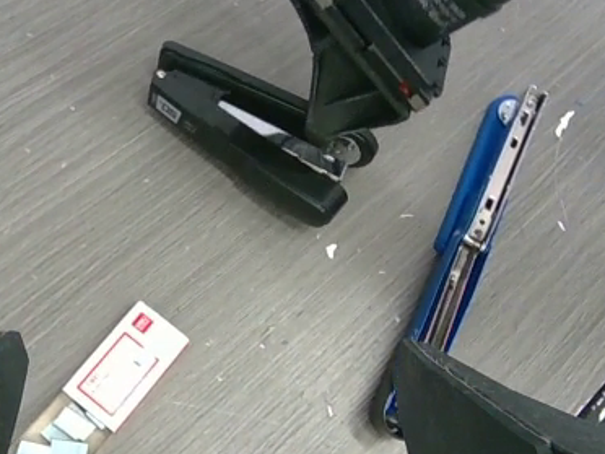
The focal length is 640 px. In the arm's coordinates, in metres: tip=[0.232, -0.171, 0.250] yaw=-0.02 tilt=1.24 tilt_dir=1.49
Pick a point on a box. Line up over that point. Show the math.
Box: pixel (109, 386)
Going straight down, the gripper lands at: (143, 446)
Offset right in the picture ≈ -0.021 m
Offset up in the picture ≈ 0.032 m
Picture right, in the arm's axes = (cos(yaw), sin(yaw)) = (cos(-0.02), sin(-0.02)) = (1.000, -0.020)
Picture up, in the arm's axes = (-sin(yaw), cos(yaw)) = (0.020, 1.000)
Move = offset right · picture right + offset up · picture up = -0.021 · (1.000, -0.020) + 0.032 · (0.020, 1.000) = (-0.020, 0.032) m
Goal = tip + move = (0.232, -0.171) + (-0.020, 0.032) = (0.212, -0.139) m
Length of the move = √((-0.020)² + 0.032²) = 0.038 m
Lined up before moving (within 0.02 m)? 0.038 ≥ 0.02, so no
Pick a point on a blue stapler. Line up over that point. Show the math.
Blue stapler: pixel (470, 223)
Going straight down, the gripper lands at: (143, 446)
Offset right in the picture ≈ 0.209 m
Offset up in the picture ≈ 0.145 m
Picture right, in the arm's axes = (cos(yaw), sin(yaw)) = (cos(-0.02), sin(-0.02)) = (1.000, -0.020)
Picture up, in the arm's axes = (-sin(yaw), cos(yaw)) = (0.020, 1.000)
Move = offset right · picture right + offset up · picture up = 0.209 · (1.000, -0.020) + 0.145 · (0.020, 1.000) = (0.212, 0.141) m
Goal = tip + move = (0.232, -0.171) + (0.212, 0.141) = (0.444, -0.030) m
Length of the move = √(0.212² + 0.141²) = 0.255 m
Lined up before moving (within 0.02 m)? 0.255 ≥ 0.02, so no
